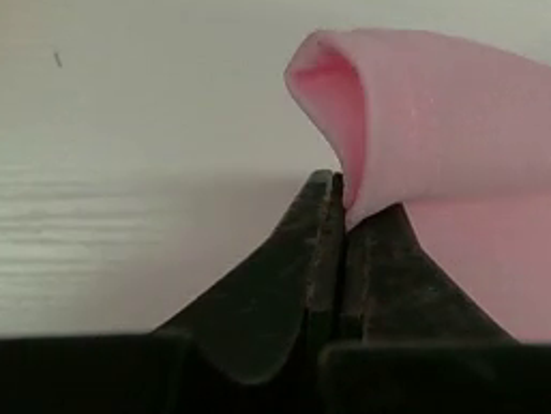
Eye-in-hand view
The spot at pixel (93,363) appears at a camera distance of 37 mm.
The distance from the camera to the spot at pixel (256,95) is 353 mm.
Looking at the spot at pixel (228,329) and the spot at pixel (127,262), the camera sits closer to the spot at pixel (228,329).
